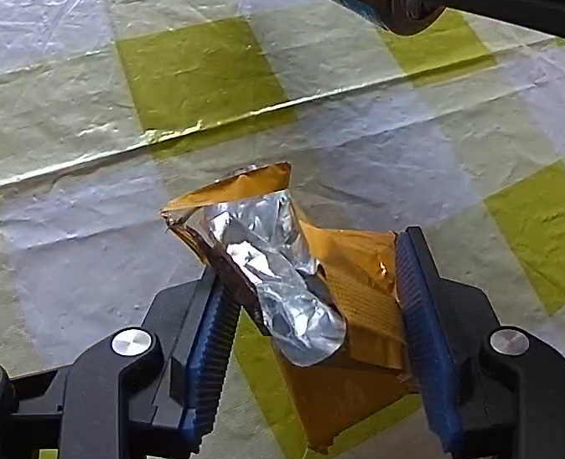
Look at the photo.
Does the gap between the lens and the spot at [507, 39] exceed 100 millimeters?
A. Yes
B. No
A.
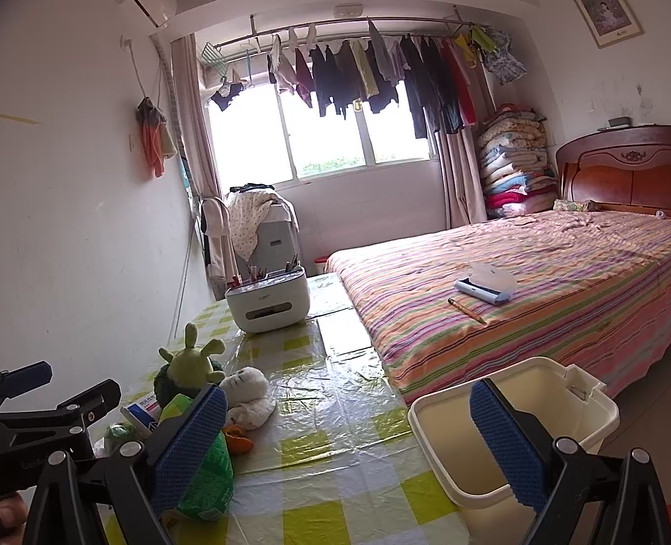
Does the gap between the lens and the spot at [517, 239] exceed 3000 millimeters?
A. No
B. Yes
A.
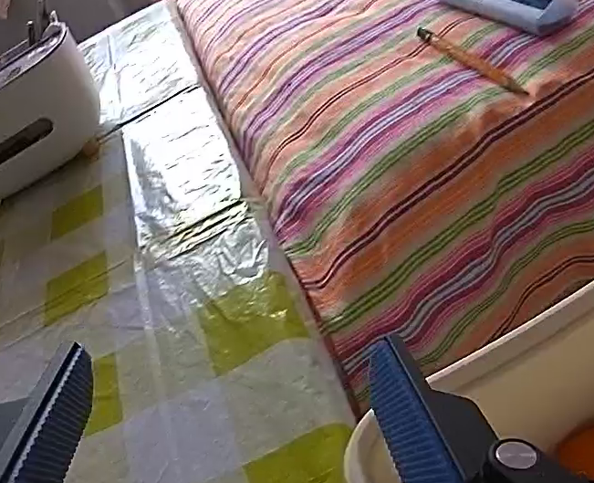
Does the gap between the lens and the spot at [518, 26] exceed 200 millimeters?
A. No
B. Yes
B.
